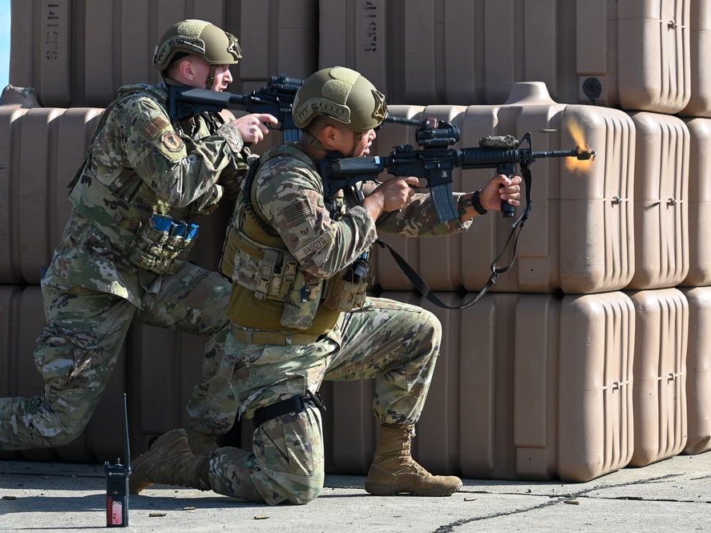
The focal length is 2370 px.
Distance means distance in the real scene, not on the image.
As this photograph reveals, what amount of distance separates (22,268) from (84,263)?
1.43m

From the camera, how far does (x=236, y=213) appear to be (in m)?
9.25

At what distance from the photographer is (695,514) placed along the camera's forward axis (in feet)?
28.2

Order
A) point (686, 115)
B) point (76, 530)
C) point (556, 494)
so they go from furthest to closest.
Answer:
1. point (686, 115)
2. point (556, 494)
3. point (76, 530)

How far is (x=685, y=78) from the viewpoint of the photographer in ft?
36.0

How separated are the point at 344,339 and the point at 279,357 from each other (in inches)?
21.3

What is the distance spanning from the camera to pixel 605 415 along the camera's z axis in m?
10.1

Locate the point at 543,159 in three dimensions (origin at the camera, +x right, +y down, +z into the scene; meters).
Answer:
(0.79, -0.45, 9.96)

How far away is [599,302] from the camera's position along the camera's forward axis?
33.0 ft

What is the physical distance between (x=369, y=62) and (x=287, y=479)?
2.78 m

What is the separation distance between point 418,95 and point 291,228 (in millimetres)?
2357

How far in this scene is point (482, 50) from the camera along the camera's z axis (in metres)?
10.7

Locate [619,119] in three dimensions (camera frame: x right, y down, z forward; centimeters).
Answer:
(113, -63, 1013)

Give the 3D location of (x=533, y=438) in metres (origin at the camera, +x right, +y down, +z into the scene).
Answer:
(0.76, 0.73, 10.11)

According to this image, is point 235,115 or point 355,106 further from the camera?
point 235,115

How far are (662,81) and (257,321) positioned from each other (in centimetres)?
250

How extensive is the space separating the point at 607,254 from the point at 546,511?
5.39ft

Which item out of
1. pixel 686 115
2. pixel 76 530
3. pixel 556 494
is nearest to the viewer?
pixel 76 530

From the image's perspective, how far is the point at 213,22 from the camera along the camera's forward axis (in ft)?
37.3

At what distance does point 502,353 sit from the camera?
403 inches

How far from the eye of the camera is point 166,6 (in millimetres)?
11496

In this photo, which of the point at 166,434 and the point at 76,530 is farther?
the point at 166,434
